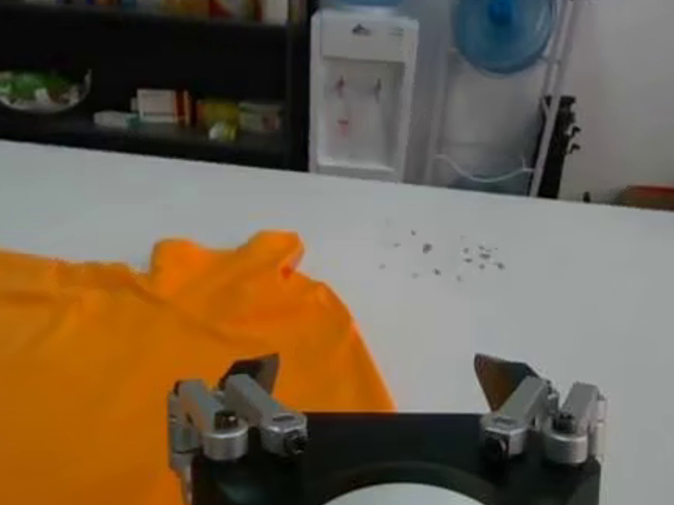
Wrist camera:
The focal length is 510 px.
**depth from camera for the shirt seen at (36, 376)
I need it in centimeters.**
~33.5 cm

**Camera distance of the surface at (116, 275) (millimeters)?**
~422 mm

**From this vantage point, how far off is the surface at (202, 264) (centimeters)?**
~44.3 cm

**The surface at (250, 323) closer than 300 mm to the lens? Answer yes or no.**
no

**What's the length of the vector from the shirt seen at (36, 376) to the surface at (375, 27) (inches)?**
~50.4 in

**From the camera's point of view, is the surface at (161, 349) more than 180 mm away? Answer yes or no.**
yes

